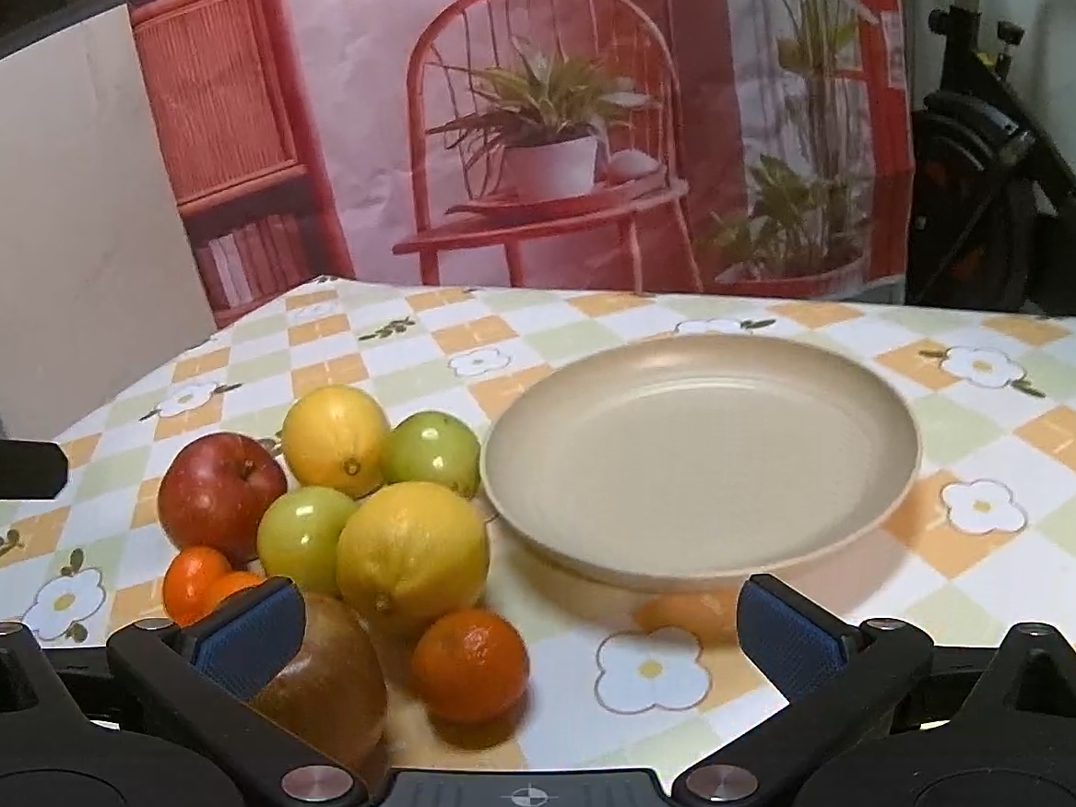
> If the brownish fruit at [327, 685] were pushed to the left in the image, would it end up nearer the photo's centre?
no
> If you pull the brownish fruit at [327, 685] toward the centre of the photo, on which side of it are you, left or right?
right
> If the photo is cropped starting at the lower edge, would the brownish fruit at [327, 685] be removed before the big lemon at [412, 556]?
yes
